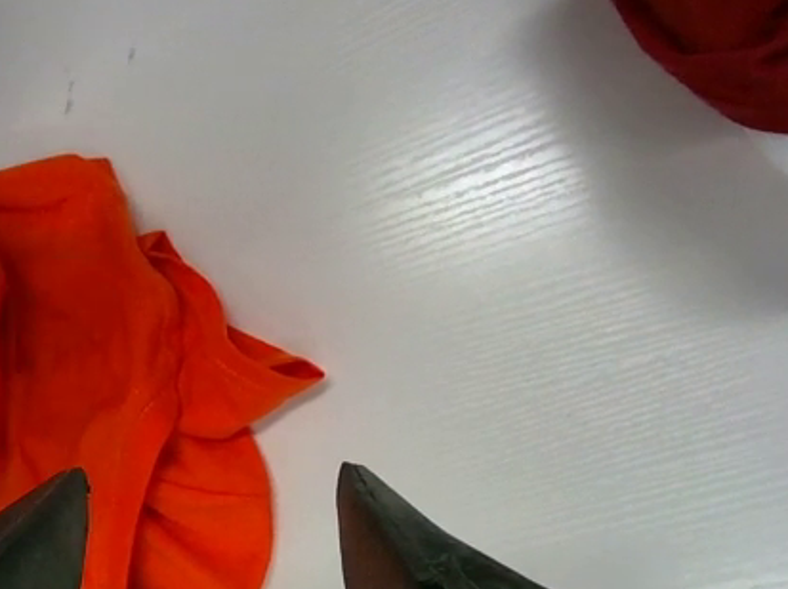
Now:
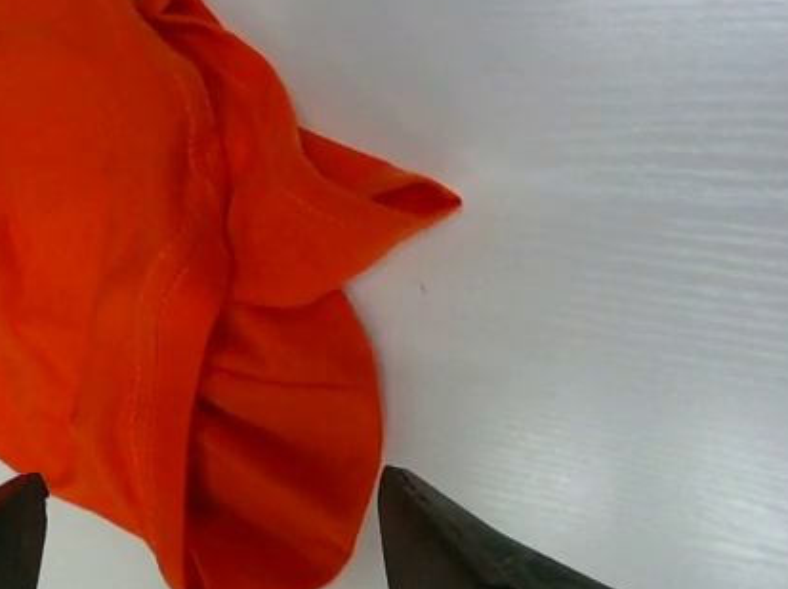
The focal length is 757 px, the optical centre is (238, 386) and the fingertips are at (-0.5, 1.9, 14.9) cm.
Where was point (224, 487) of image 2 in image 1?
[156, 574]
